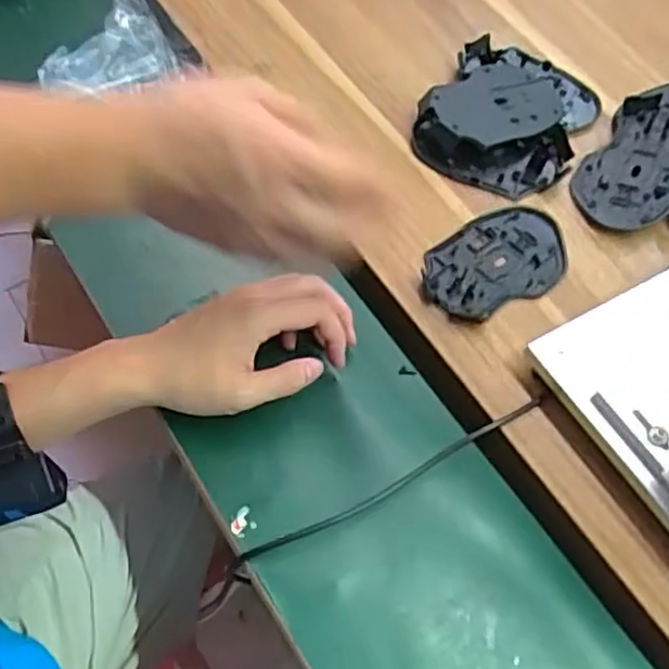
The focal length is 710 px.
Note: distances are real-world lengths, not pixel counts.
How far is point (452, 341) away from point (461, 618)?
18.6cm

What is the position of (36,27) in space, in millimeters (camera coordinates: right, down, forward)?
(-283, -284, 687)

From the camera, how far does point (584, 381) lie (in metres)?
0.465

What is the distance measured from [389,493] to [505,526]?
78 millimetres

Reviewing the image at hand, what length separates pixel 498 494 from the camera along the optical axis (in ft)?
1.537

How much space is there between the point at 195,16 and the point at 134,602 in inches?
20.11

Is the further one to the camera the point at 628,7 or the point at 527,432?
the point at 628,7

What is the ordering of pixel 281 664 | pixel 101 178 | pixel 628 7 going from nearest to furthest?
pixel 101 178, pixel 628 7, pixel 281 664

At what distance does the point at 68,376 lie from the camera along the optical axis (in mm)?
440

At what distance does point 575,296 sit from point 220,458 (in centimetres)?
27.7

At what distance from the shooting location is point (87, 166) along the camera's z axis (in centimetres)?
35.3

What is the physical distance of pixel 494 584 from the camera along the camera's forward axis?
0.443 metres

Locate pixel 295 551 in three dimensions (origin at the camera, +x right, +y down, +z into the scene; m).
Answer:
(-0.025, 0.139, 0.434)

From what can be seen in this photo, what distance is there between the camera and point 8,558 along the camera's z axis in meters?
0.534

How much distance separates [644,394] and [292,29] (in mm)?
408

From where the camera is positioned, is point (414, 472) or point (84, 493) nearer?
point (414, 472)

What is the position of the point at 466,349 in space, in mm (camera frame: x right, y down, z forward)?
(88, 14, 503)

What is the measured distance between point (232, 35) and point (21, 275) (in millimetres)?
840

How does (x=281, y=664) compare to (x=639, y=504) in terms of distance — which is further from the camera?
(x=281, y=664)

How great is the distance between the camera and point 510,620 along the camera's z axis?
0.433 meters

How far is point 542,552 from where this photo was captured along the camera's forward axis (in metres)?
0.459

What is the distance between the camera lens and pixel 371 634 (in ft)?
1.376

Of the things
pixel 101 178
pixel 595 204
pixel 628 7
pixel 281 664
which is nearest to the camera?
pixel 101 178
